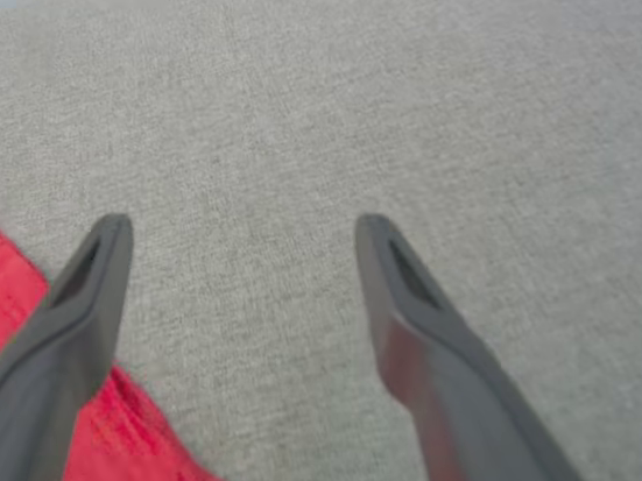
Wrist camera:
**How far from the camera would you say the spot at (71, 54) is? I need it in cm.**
It's about 29.7 cm away.

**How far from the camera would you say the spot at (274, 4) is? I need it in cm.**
It's about 29.4 cm away.

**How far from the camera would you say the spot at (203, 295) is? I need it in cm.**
It's about 19.6 cm away.

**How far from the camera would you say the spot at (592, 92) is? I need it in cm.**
It's about 22.9 cm away.

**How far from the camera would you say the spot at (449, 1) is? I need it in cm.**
It's about 27.4 cm away.

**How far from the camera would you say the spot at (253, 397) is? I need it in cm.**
It's about 17.6 cm away.

